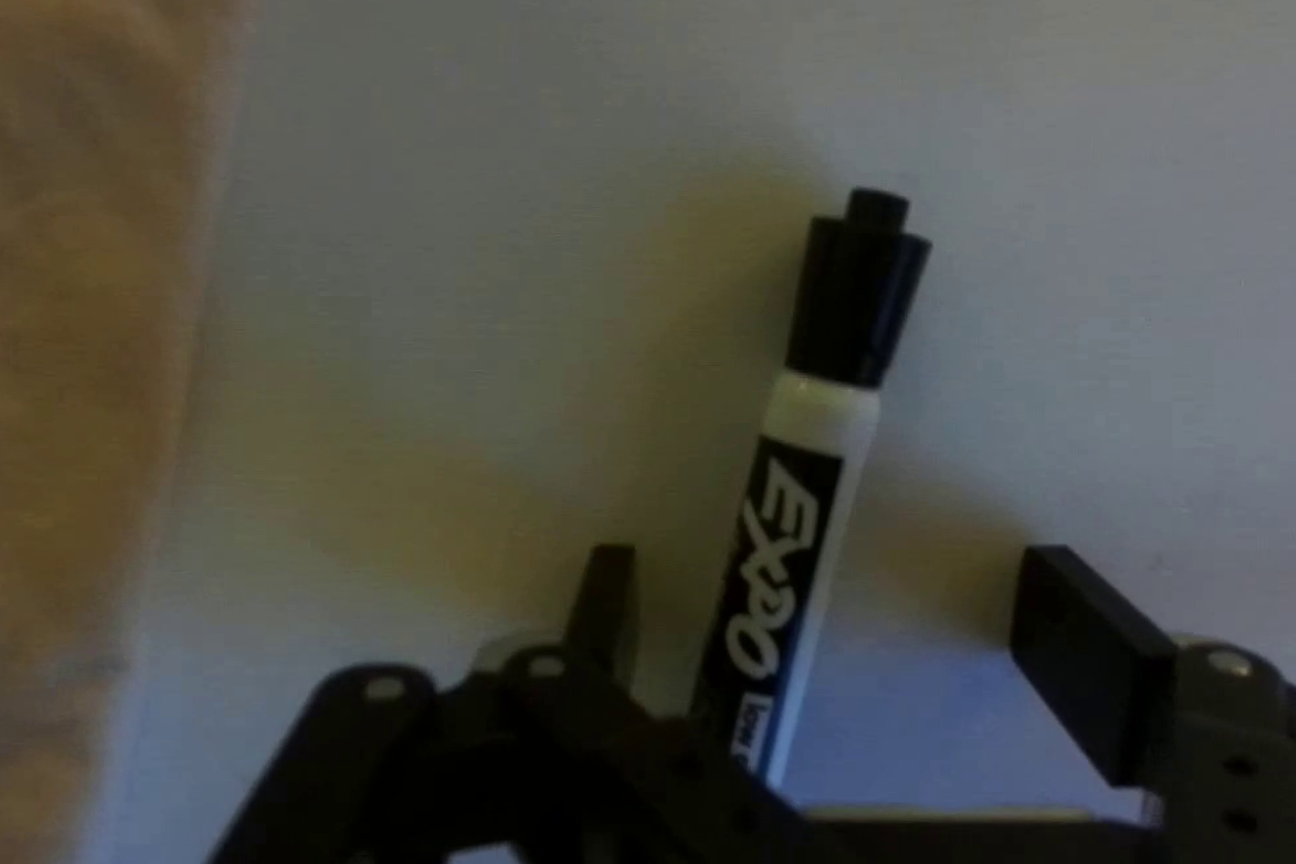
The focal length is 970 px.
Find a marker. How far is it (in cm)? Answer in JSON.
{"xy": [864, 261], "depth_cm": 14.0}
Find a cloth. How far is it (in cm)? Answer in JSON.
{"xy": [16, 100], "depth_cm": 14.3}
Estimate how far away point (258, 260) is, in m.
0.150
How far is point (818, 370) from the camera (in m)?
0.146
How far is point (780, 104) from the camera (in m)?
0.147
